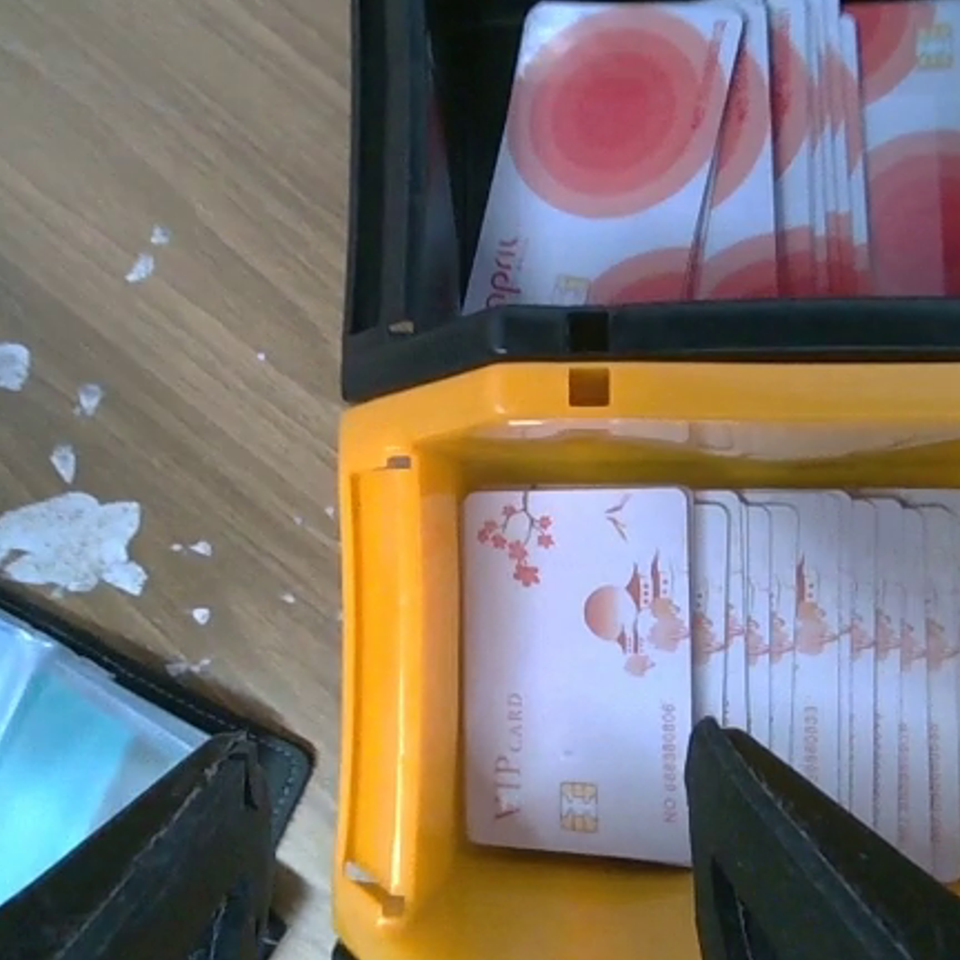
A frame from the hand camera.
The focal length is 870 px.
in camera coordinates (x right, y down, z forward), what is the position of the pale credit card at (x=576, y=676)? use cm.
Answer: (2.4, 4.6, 20.4)
